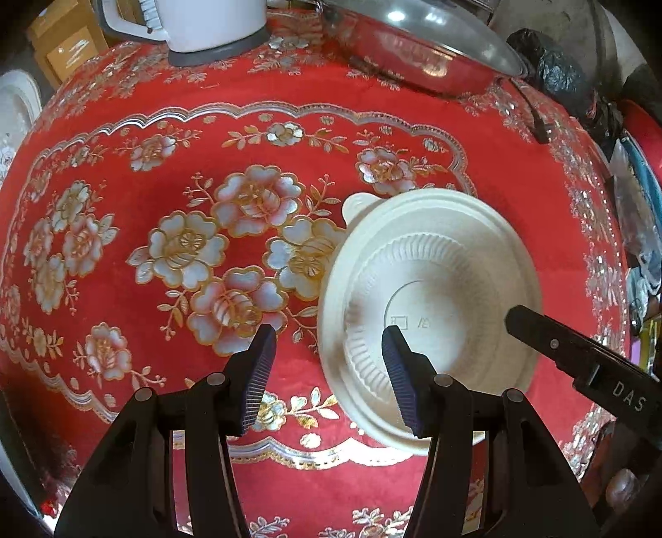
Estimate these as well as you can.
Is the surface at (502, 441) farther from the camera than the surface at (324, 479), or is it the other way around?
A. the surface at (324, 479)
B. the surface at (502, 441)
A

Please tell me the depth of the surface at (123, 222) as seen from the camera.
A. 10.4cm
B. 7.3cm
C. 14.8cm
C

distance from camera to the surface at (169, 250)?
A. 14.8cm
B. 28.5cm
A

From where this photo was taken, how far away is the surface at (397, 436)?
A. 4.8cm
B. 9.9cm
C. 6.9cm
B

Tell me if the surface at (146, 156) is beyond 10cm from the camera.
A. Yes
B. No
A

